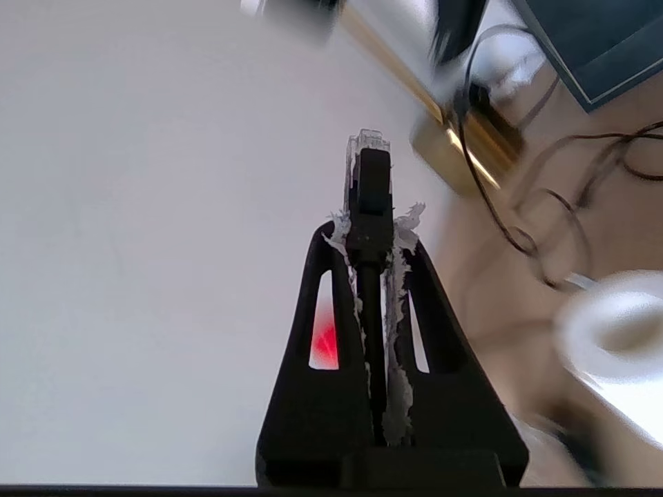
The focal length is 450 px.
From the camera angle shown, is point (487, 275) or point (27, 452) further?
point (487, 275)

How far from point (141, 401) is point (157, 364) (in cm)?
3.3

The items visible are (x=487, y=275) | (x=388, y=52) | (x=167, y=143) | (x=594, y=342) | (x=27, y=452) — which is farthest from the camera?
(x=388, y=52)

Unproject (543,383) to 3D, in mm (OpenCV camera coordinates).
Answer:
(182, 117, 384)

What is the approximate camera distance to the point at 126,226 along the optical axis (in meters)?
0.403

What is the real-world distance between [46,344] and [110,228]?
0.360ft

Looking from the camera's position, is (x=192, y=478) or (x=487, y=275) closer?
(x=192, y=478)

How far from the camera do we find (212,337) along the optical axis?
422mm

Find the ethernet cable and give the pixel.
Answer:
[371,180]

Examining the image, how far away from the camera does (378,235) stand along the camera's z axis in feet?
0.352

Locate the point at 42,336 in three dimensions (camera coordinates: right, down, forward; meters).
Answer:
(-0.229, 0.070, 0.346)

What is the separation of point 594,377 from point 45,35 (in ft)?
1.692

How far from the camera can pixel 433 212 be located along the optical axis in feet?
2.131

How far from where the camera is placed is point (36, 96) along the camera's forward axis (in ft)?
1.272

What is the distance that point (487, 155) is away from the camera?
59.3 centimetres

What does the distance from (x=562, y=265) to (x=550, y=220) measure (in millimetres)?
71

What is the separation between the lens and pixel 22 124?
37.6 cm

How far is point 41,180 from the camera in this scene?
1.224 ft
